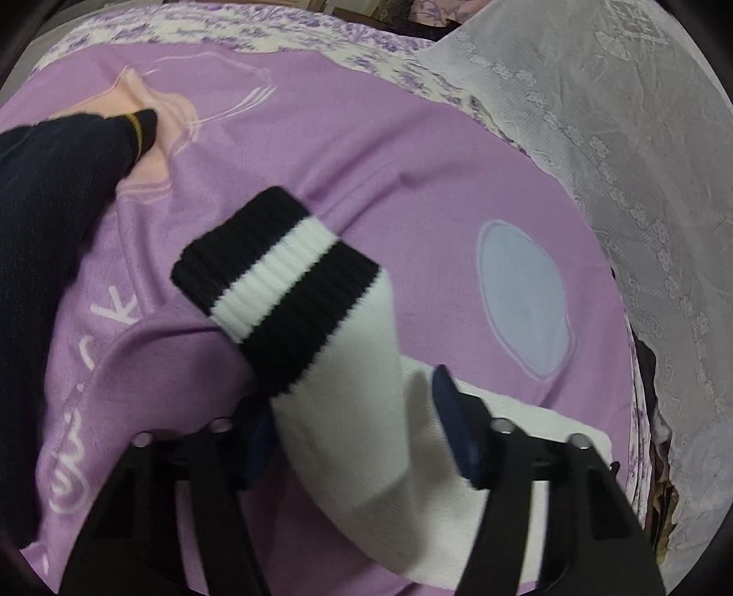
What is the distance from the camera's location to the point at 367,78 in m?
0.257

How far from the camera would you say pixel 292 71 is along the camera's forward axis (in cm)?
19.5

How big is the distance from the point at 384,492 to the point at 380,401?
3.6 cm

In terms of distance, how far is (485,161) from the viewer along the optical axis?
0.293 m

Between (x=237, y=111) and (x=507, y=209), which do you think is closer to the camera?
(x=237, y=111)

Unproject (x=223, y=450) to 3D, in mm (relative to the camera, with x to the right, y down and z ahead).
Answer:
(-39, 42, 64)

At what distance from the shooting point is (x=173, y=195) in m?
0.114

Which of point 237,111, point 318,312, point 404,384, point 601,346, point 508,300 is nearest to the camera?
point 318,312

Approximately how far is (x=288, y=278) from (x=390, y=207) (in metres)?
0.105

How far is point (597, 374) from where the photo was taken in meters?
0.233

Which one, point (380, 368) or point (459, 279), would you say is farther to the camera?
point (459, 279)

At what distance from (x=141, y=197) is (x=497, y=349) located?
0.770ft

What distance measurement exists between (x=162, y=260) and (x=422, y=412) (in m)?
0.141

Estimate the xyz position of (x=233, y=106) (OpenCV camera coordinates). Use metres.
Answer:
(-0.094, -0.143, 0.154)

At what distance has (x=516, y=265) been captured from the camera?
0.746ft

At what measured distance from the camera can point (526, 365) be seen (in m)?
0.183

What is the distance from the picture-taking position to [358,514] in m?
0.082

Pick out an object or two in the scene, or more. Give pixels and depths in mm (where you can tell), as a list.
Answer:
- sleeve (348, 413): 92 mm
- dark navy garment (55, 206)
- purple sheet (367, 161): 164 mm
